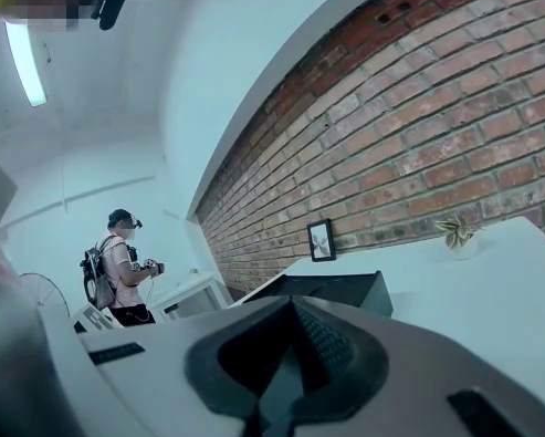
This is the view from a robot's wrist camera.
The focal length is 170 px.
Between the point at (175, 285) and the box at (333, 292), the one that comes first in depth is the box at (333, 292).
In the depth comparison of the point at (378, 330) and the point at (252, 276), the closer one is the point at (378, 330).
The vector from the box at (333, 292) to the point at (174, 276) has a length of 2.20 meters.
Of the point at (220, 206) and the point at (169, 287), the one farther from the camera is the point at (169, 287).
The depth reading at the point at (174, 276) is 1.89 meters.
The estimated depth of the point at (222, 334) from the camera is 0.06 meters.
